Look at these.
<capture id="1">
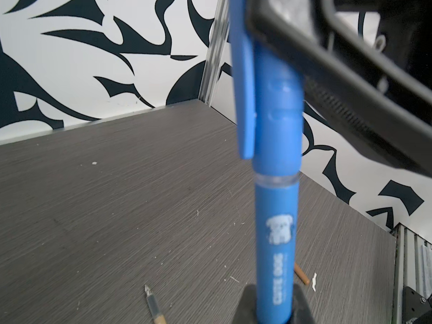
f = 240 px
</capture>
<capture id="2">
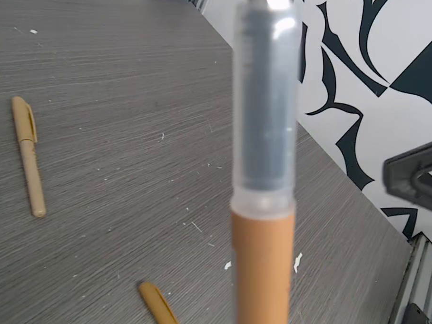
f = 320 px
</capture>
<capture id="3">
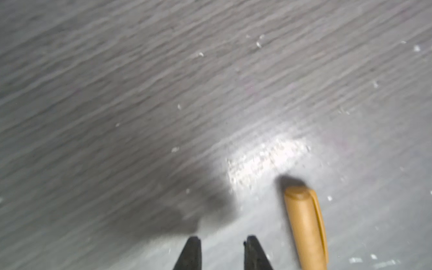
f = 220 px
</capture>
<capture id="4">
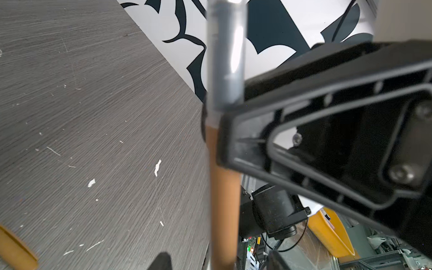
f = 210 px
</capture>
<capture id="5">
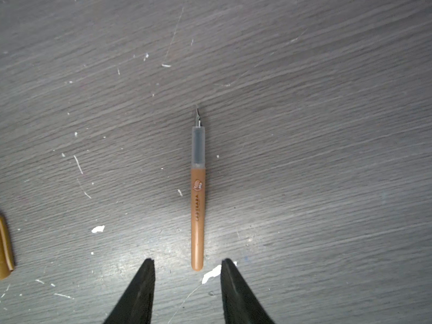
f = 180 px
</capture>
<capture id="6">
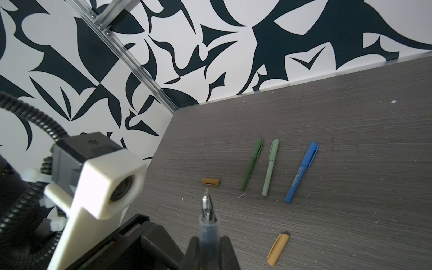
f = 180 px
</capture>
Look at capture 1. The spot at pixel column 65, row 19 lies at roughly 50 centimeters from the camera.
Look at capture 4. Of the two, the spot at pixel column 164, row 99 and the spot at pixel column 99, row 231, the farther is the spot at pixel column 164, row 99.
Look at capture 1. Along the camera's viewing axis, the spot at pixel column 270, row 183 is 6 centimeters out.
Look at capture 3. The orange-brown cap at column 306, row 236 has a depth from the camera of 11 centimeters.
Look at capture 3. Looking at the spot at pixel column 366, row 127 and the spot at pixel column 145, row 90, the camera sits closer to the spot at pixel column 145, row 90.
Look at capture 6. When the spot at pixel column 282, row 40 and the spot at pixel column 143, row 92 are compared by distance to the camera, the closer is the spot at pixel column 282, row 40.
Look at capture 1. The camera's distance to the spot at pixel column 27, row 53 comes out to 49 centimeters.
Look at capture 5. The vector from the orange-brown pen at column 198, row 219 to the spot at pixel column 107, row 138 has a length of 10 centimeters.
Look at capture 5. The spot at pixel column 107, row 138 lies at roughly 14 centimeters from the camera.
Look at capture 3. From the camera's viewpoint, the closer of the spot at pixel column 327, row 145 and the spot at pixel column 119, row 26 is the spot at pixel column 119, row 26.
